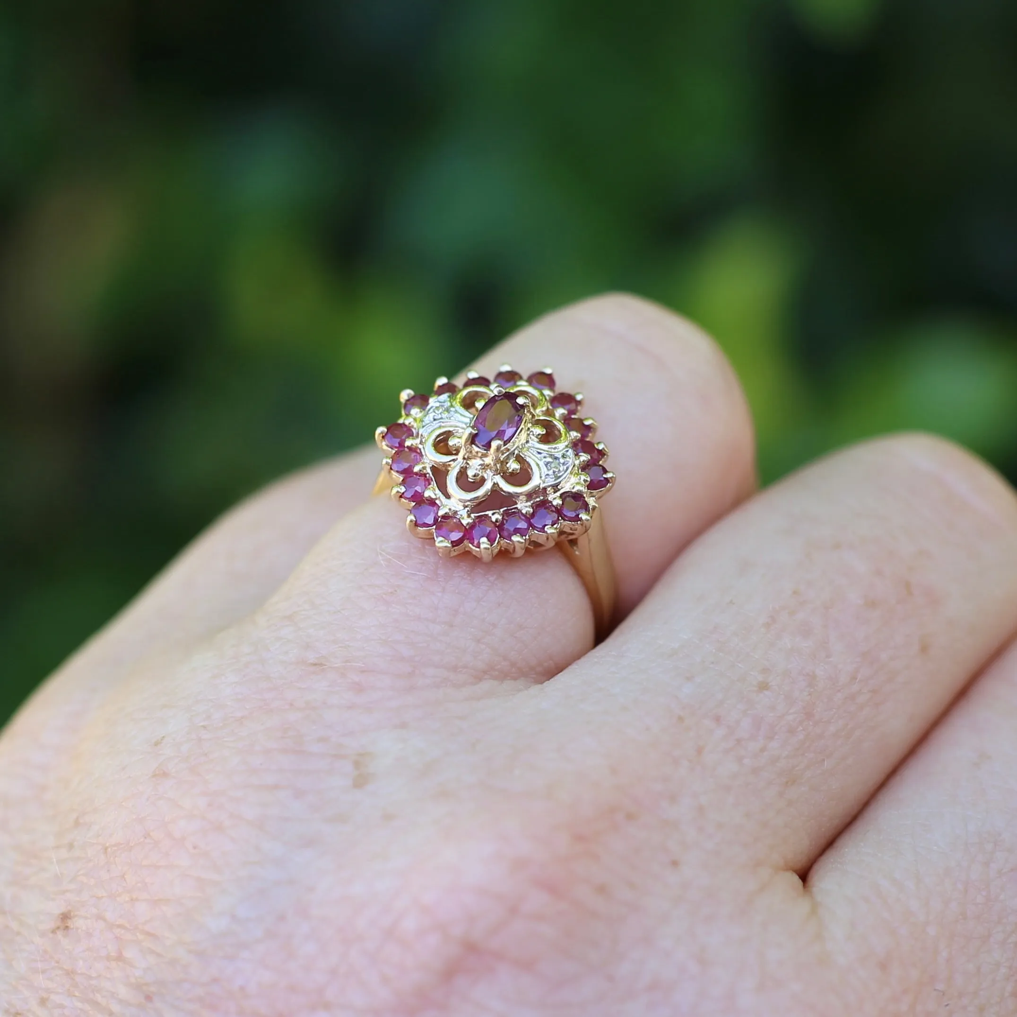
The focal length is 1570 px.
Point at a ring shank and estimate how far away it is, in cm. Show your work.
Position in the image: (581, 560)
Endpoints: (384, 467), (615, 587)
Apparent size = sqrt((615 - 384)^2 + (587 - 467)^2) = 260 px
Real size: about 2.0 cm
Distance from the camera = focal length * real size / apparent size = 1570 * 2.0 / 260 = 12.1 cm
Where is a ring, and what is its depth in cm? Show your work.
Position in the image: (502, 474)
Endpoints: (401, 403), (610, 560)
Apparent size = sqrt((610 - 401)^2 + (560 - 403)^2) = 261 px
Real size: about 1.9 cm
Distance from the camera = focal length * real size / apparent size = 1570 * 1.9 / 261 = 11.4 cm
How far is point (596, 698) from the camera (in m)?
0.106
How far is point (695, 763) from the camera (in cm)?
10.4
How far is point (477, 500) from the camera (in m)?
0.115
